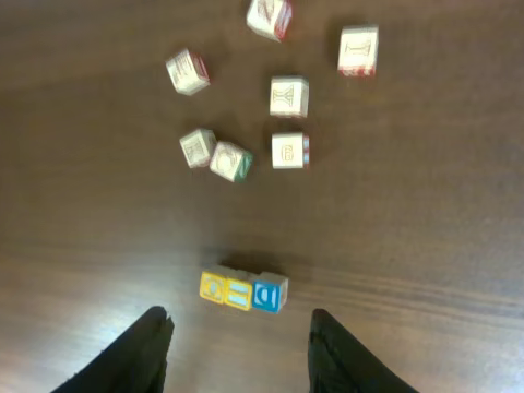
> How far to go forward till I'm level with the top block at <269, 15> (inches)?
12 in.
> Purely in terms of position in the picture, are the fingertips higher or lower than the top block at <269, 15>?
In the picture, the fingertips appear lower than the top block at <269, 15>.
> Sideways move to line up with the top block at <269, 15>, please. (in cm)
Something like 3 cm to the right.
